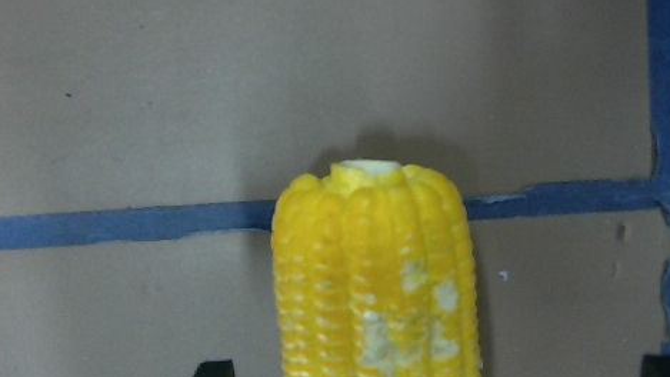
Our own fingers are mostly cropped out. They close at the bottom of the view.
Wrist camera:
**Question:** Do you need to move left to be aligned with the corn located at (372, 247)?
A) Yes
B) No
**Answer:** A

